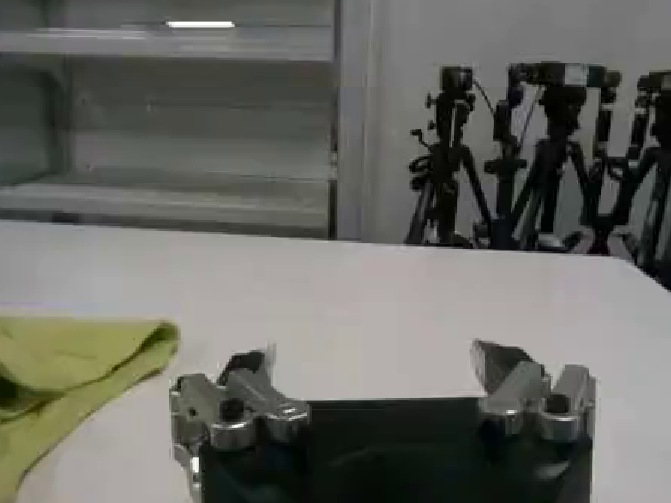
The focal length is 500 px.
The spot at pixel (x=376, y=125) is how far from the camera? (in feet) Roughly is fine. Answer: 5 feet.
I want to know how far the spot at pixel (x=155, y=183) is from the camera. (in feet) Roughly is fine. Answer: 5 feet.
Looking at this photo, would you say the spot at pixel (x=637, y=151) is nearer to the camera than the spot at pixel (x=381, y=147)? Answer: Yes.
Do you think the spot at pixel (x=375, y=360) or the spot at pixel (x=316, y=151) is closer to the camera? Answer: The spot at pixel (x=375, y=360).
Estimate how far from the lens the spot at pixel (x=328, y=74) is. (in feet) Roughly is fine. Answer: 5 feet.
